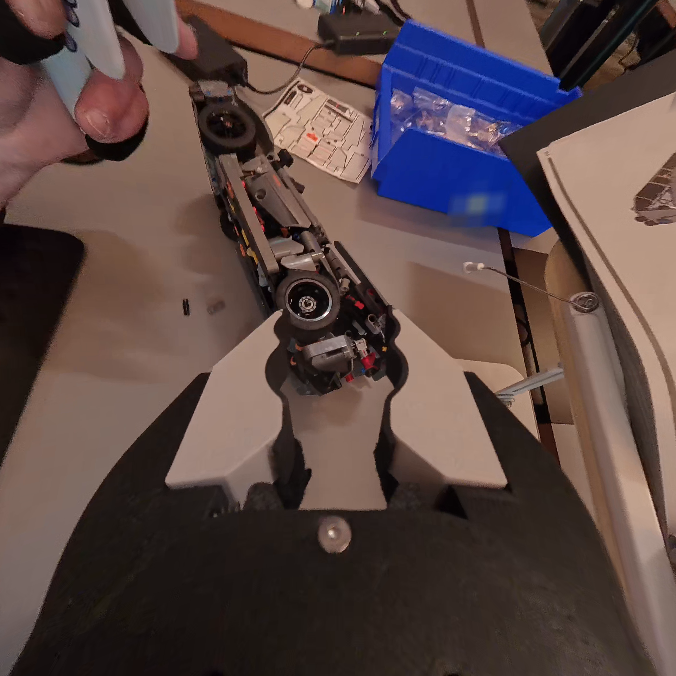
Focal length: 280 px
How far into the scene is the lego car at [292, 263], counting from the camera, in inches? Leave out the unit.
7.6
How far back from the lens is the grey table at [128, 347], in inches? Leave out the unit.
10.2
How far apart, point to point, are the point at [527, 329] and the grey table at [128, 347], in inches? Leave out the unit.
18.5
